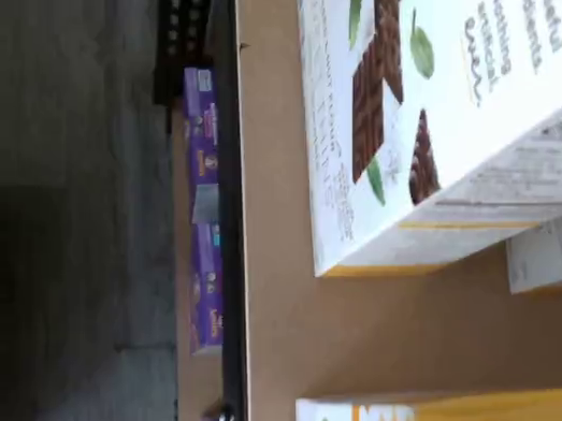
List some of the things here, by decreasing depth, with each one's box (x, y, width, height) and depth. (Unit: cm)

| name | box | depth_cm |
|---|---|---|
| purple box | [184, 68, 35, 154] | 73.5 |
| purple box | [191, 223, 33, 130] | 70.3 |

